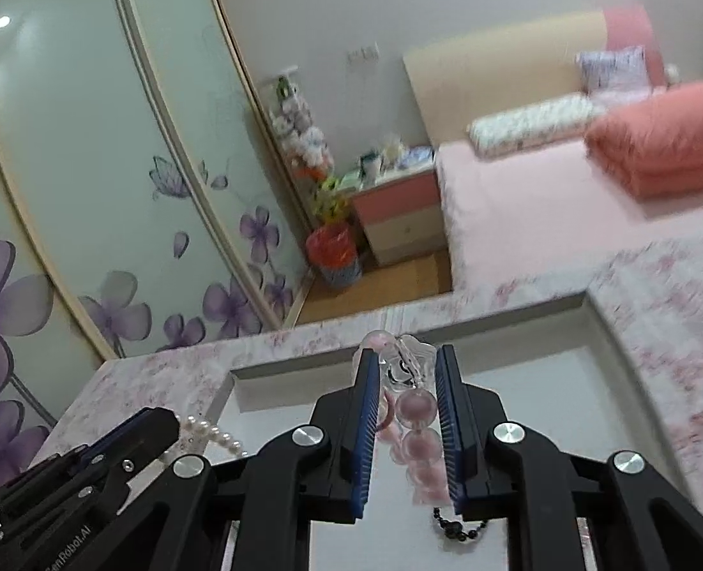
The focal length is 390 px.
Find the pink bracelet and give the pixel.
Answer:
[419, 440]

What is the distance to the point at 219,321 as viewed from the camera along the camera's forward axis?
1520 mm

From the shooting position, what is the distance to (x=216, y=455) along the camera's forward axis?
30.3 centimetres

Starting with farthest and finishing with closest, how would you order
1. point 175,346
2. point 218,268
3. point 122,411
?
point 218,268, point 175,346, point 122,411

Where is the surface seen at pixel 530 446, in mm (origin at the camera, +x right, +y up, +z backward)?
(35, -34, -69)

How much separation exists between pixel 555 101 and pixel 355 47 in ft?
3.685

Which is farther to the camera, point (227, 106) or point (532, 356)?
point (227, 106)

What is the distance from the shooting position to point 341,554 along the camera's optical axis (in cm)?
20.1

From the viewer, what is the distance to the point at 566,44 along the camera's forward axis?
156.4cm

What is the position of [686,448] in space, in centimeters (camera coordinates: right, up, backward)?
(18.7, -10.1, -15.1)

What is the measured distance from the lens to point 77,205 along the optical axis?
96.8cm

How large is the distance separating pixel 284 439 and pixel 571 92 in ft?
7.407

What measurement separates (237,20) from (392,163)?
51.26 inches

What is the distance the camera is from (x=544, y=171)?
129.7 centimetres

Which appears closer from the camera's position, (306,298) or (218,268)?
(218,268)

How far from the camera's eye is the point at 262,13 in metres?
1.838

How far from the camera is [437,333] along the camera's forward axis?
0.303m

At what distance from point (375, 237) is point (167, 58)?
4.575 ft
